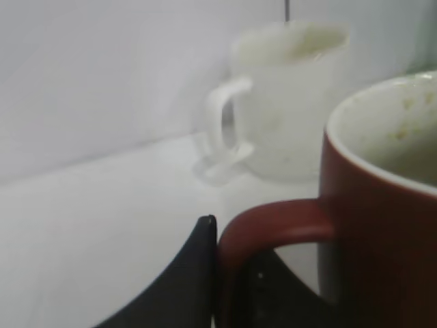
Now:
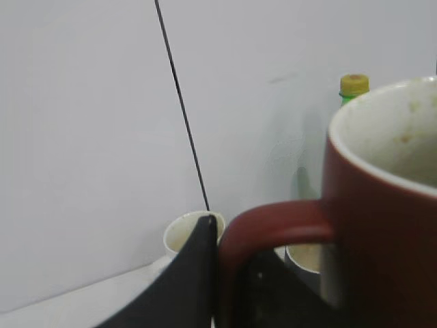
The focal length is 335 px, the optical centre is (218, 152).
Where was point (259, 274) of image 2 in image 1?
on the gripper
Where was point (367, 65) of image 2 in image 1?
out of view
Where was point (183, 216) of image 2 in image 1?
[258, 35]
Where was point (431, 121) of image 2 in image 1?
moved
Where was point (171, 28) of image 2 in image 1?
out of view
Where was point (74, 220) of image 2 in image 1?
[63, 30]
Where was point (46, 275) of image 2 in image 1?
[19, 135]
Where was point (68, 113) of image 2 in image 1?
out of view
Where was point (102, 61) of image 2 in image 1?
out of view
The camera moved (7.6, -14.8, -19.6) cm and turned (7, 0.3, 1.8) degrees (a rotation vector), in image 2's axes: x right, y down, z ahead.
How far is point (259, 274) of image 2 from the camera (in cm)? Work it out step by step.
Match in image 1: it moves with the camera, so can't triangulate
Depth by eye ≈ 8.1 cm
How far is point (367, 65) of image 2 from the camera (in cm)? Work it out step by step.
Match in image 1: out of view, so can't triangulate
Depth by eye ≈ 49.9 cm
